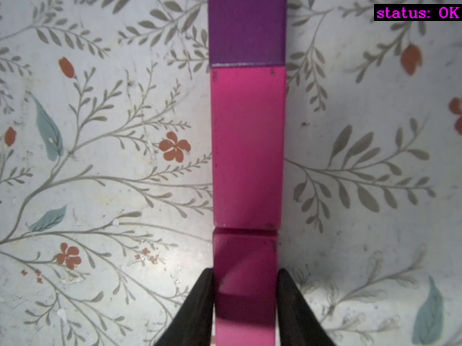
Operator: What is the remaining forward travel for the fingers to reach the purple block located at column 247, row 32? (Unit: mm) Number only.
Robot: 21
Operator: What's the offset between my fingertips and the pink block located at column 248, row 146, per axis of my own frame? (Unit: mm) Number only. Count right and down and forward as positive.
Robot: [+0, -61, +10]
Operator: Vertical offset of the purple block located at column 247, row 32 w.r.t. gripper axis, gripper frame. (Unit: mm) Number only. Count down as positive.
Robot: -98
